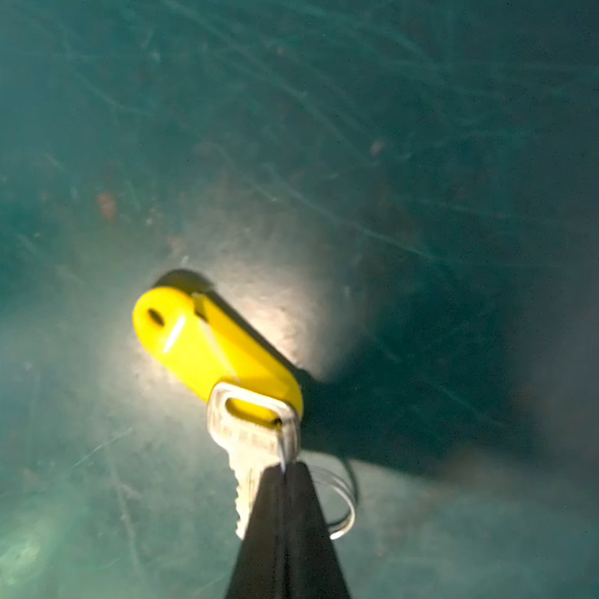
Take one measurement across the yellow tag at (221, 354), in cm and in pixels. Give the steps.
Real size ≈ 2.0 cm
Edge pixels: (191, 389), (244, 330)
Size in the image = sqrt((244 - 191)^2 + (389 - 330)^2) = 79 px
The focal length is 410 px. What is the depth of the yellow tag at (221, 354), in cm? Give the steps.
Distance from the camera = focal length * real size / size in the image = 410 * 2.0 / 79 = 10.4 cm
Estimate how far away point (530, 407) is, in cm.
8.5
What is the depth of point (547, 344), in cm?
8.1
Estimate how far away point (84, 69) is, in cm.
9.4
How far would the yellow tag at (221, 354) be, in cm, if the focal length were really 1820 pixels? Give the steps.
Distance from the camera = focal length * real size / size in the image = 1820 * 2.0 / 79 = 46.1 cm
